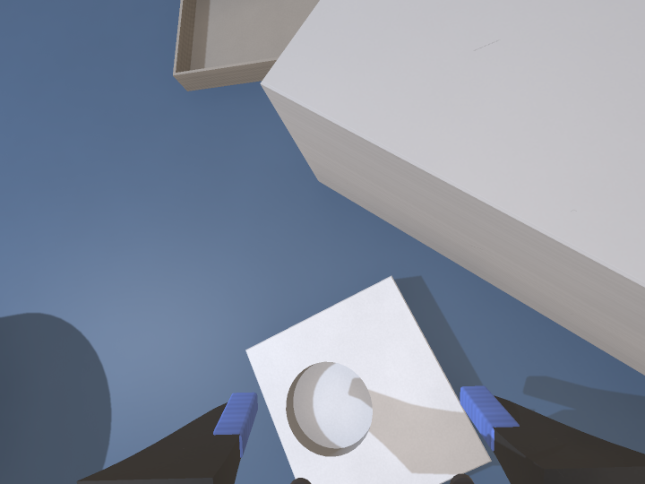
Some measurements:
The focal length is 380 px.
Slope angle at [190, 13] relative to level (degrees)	89
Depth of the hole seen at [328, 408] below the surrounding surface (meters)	0.01
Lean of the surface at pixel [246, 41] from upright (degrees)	90
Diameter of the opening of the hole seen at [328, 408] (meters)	0.04
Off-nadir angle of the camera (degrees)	18
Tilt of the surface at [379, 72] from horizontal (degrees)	0
